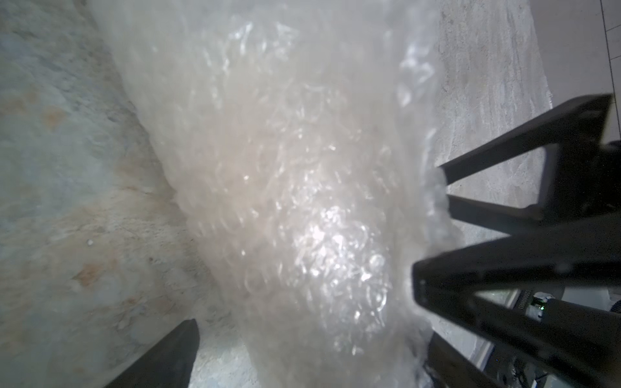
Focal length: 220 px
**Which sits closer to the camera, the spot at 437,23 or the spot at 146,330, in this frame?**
spot at 146,330

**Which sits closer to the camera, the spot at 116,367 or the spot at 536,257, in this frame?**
spot at 536,257

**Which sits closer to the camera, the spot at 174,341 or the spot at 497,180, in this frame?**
spot at 174,341

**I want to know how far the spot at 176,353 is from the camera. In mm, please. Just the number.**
78

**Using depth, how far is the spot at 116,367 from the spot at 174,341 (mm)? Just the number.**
37

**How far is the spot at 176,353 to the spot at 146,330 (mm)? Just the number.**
27

